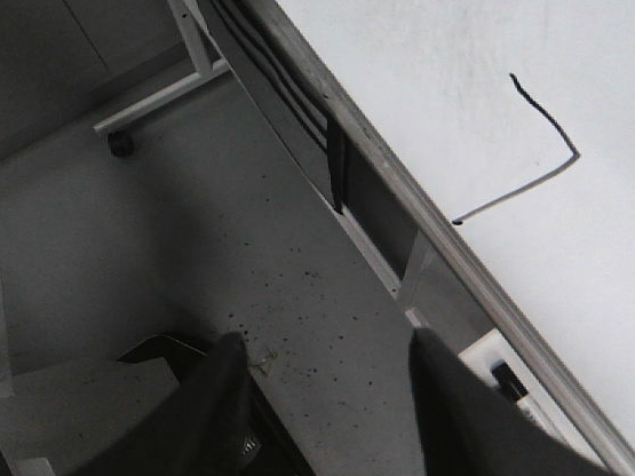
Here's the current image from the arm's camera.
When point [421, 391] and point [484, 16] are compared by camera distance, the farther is point [484, 16].
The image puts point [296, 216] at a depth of 1.28 m.
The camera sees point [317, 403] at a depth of 1.14 m.
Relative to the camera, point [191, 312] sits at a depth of 1.23 m.
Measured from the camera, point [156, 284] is 1.26 m away.
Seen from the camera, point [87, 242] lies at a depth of 1.30 m.
